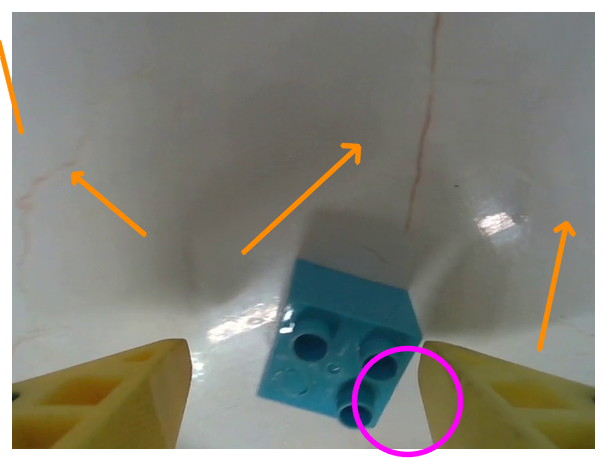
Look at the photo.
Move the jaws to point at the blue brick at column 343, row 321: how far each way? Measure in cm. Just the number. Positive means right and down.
[+0.8, -1.8]
